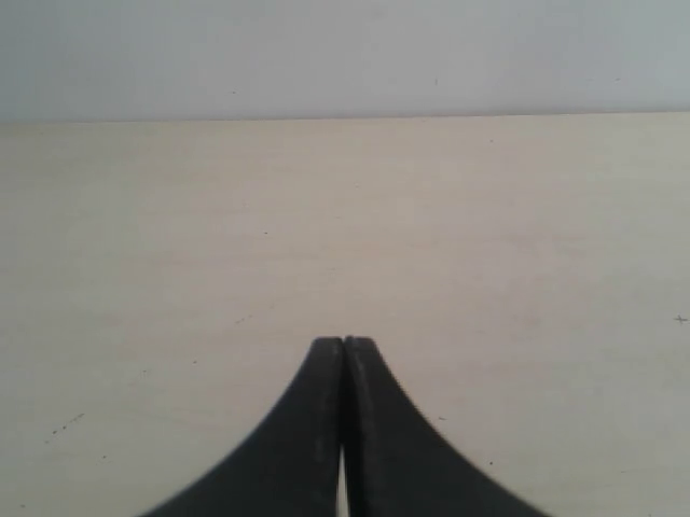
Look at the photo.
The actual distance between the spot at pixel <606, 43> and the bare table at <325, 215> is close to 464 mm.
The real-world distance between the spot at pixel <247, 434> and the spot at pixel <552, 215> is approximately 349 mm.
The distance from the camera to the bare table at <325, 215> is 501 mm.
Of the two, the spot at pixel <648, 209> and the spot at pixel <575, 123>, the farther is the spot at pixel <575, 123>.
The spot at pixel <247, 434> lies at roughly 305 mm from the camera.
The direct distance between the spot at pixel <648, 209> and the spot at pixel <575, 123> works out to 220 mm.
From the lens, the spot at pixel <25, 410> is about 316 mm away.
Along the camera's viewing axis, the spot at pixel <606, 43> is 691 mm out.
